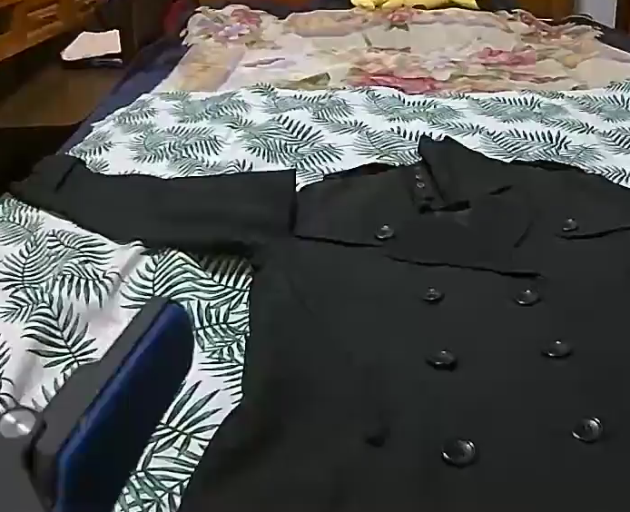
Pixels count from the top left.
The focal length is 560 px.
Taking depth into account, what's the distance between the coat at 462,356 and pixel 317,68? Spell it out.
one thousand thirty-one millimetres
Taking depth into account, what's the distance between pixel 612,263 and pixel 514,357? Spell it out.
one hundred ninety-two millimetres
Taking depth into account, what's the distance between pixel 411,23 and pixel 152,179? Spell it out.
one thousand two hundred twenty-five millimetres
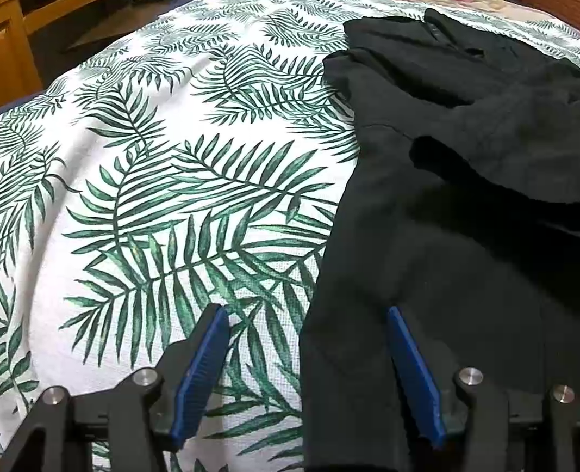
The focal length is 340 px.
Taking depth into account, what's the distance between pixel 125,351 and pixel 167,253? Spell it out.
fifty-one millimetres
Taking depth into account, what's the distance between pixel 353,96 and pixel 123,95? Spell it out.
one hundred ninety-two millimetres
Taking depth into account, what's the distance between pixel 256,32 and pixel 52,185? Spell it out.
three hundred thirty-one millimetres
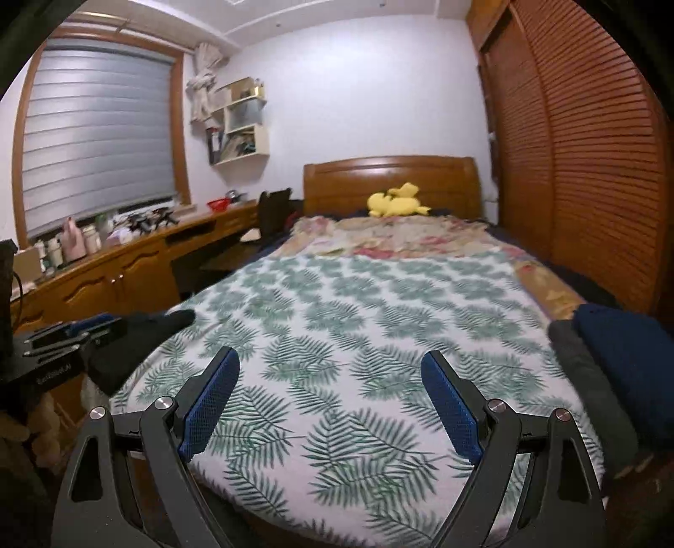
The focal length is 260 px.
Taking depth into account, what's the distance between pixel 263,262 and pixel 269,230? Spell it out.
four hundred fifty-five millimetres
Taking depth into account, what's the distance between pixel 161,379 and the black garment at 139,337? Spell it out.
one hundred seventy-two millimetres
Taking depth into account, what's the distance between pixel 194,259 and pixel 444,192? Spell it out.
one thousand nine hundred twenty-three millimetres
